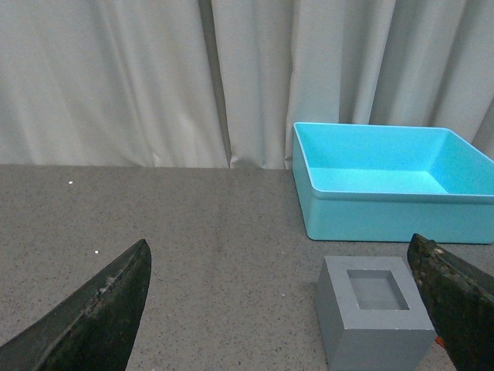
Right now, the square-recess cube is 231 mm from the gripper tips.
